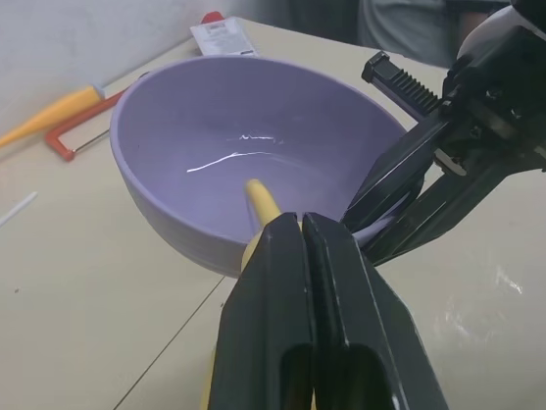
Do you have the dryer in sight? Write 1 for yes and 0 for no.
0

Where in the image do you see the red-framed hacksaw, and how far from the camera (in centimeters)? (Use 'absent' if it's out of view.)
(82, 127), 57 centimeters

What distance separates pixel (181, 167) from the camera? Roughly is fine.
19 centimeters

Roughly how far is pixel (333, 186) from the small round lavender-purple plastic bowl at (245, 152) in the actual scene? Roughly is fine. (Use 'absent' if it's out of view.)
5 centimeters

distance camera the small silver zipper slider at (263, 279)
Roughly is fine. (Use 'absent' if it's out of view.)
absent

